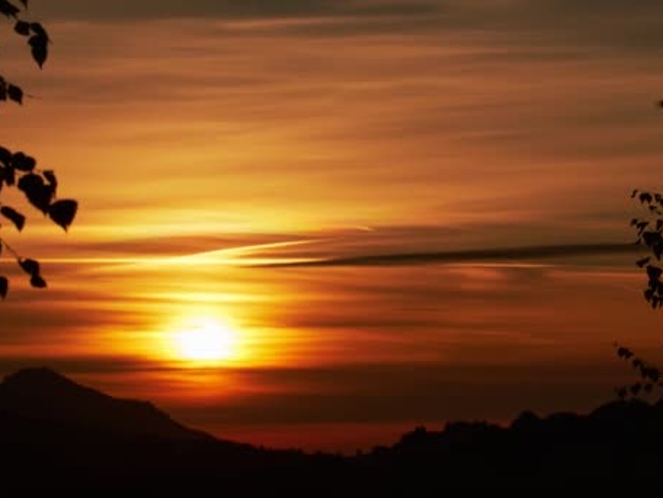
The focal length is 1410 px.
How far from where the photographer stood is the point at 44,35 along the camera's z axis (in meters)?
15.6

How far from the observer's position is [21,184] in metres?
15.0

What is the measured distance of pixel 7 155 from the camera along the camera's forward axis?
15397 millimetres

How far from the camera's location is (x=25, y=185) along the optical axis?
14958mm

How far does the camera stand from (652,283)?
93.5 ft
